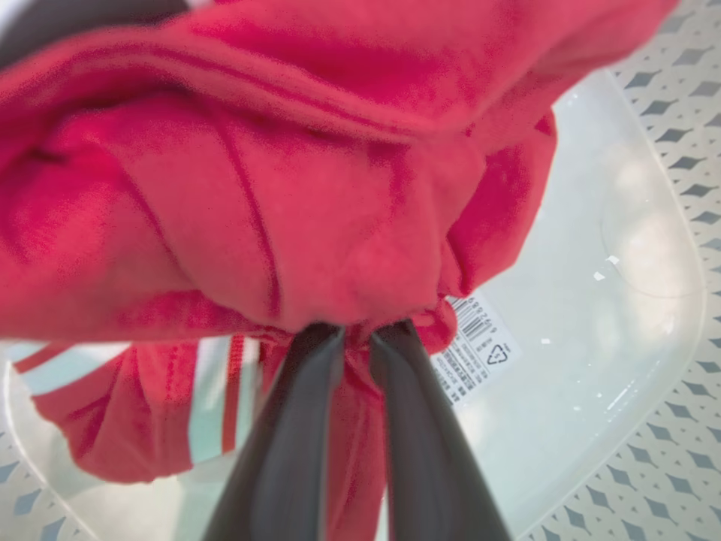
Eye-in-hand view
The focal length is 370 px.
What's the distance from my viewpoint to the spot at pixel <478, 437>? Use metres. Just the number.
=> 0.169
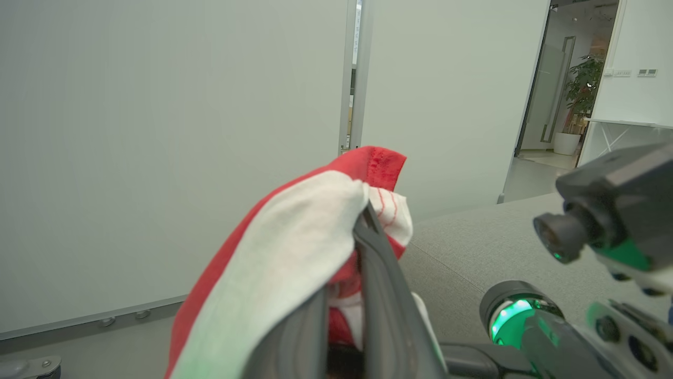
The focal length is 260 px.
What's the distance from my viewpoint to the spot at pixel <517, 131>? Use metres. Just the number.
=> 1.272
